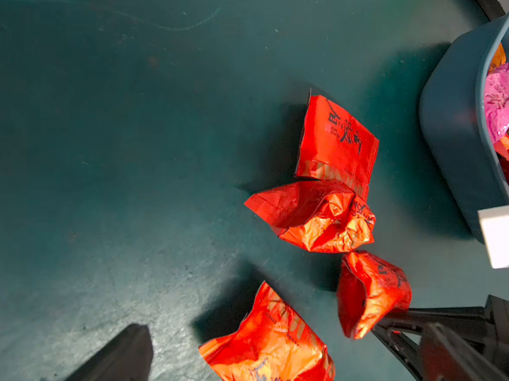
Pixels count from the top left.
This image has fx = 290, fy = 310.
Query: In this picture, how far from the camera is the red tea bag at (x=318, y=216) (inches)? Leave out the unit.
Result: 6.8
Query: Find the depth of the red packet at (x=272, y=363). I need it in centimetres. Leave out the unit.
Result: 17.3
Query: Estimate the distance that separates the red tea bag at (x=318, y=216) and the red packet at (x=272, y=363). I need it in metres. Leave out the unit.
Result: 0.086
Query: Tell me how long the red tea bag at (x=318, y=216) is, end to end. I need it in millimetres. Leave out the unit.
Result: 72
